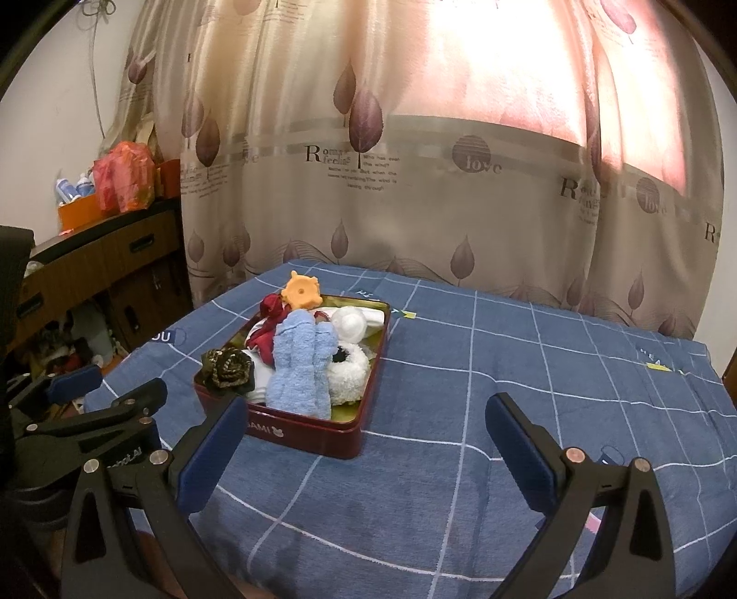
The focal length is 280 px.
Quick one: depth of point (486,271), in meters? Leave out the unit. 0.56
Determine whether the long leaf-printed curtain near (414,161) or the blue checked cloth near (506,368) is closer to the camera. blue checked cloth
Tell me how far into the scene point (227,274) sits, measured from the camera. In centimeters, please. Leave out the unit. 80
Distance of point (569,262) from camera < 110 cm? yes
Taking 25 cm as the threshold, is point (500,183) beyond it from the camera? yes
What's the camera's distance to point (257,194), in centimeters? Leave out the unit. 62
